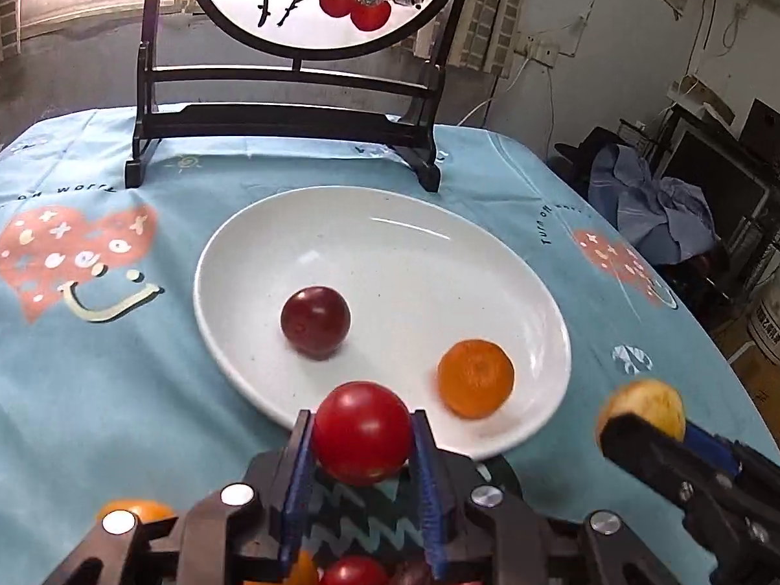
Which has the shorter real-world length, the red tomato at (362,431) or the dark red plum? red tomato
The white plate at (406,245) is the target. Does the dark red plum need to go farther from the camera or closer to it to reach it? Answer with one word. farther
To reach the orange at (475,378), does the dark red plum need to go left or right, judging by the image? right
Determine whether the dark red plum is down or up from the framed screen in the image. down
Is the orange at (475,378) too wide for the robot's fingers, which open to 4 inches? no
